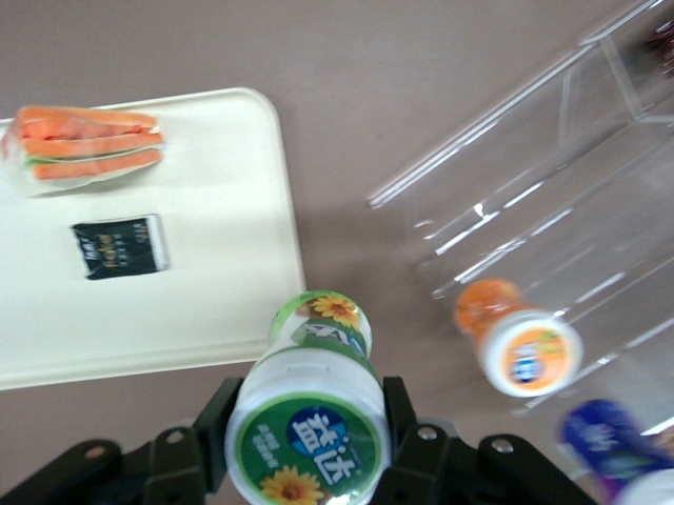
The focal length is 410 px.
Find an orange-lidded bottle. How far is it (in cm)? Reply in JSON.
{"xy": [517, 342], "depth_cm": 24.3}
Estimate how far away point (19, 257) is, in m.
0.407
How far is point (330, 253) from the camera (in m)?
0.409
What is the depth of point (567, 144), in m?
0.382
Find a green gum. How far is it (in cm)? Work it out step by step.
Location: (311, 420)
Edges: (237, 397), (383, 397)
Size in pixels = 383 - 237 = 146 px
Real size ≈ 4.7 cm
Depth = focal length · real size / size in pixels = 410 · 4.7 / 146 = 13.2 cm
